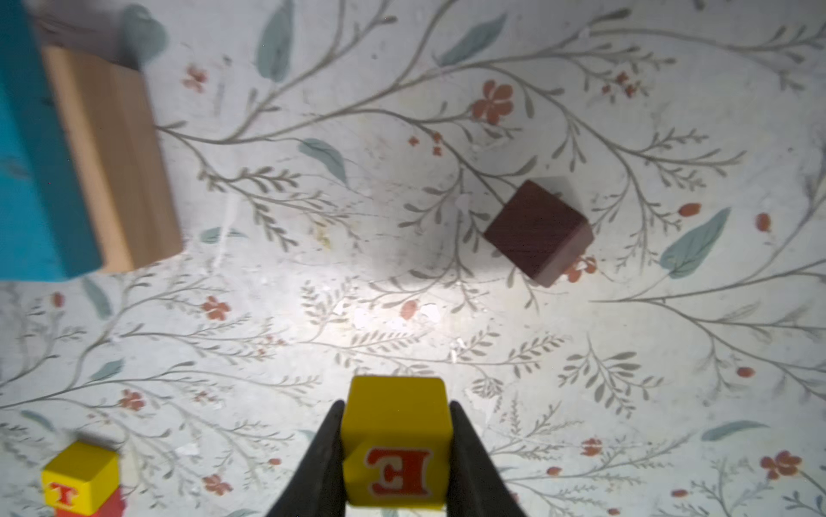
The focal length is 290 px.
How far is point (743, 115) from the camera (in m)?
0.113
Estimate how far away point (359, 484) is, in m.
0.079
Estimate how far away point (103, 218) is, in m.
0.112
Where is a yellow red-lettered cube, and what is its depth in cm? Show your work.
Position in the image: (397, 428)
Endpoints: (341, 439), (450, 444)
Apparent span = sqrt((450 - 341)^2 + (444 - 439)^2) = 109 px
True span ≈ 2.8 cm
Distance = focal length * true span / apparent span = 290 * 2.8 / 109 = 7.4 cm
